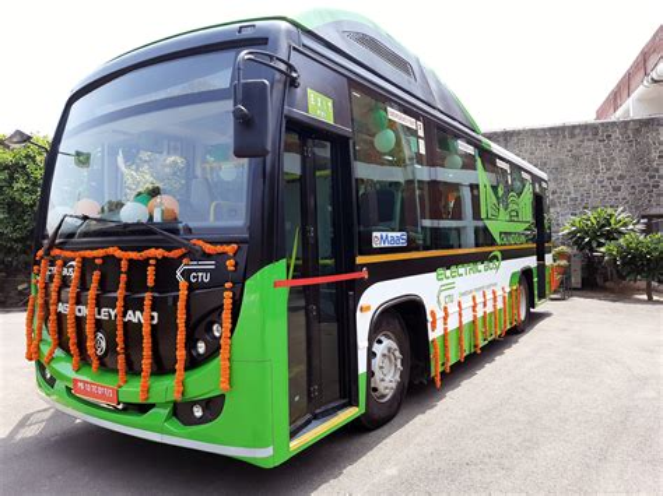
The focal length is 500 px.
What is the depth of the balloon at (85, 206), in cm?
348.6
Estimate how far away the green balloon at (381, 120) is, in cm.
421.3
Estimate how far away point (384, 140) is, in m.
4.250
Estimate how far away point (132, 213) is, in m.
3.192
